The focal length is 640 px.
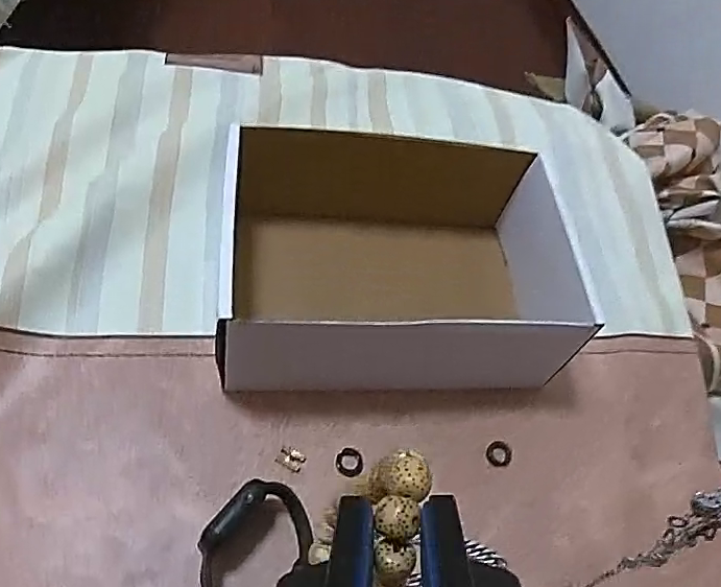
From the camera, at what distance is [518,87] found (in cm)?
130.5

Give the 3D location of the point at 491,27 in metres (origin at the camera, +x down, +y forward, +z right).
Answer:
(-0.645, 1.429, 0.308)

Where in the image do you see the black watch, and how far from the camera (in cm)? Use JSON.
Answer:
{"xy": [233, 514], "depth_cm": 25.2}

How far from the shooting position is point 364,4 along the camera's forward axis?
1.373m

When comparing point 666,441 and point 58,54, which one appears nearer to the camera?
point 666,441

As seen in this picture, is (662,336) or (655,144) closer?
(662,336)

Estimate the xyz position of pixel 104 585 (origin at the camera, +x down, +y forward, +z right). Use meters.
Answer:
(0.128, 0.250, -0.117)

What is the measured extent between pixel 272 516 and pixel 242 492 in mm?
35

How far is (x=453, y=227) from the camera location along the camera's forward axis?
0.407 metres

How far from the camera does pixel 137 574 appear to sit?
0.839 ft

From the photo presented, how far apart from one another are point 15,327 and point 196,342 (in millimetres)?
99

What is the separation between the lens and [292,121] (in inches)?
16.88

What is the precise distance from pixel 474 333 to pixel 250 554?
0.474ft

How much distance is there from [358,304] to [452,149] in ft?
0.335

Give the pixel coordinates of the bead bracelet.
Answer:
(401,490)

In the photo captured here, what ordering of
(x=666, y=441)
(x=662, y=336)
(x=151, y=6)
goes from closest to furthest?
(x=666, y=441) → (x=662, y=336) → (x=151, y=6)

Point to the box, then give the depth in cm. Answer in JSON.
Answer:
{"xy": [404, 349], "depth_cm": 29.5}

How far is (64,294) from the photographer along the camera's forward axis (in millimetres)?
320

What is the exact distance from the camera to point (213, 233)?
36.9 cm

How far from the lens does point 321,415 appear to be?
1.047 feet
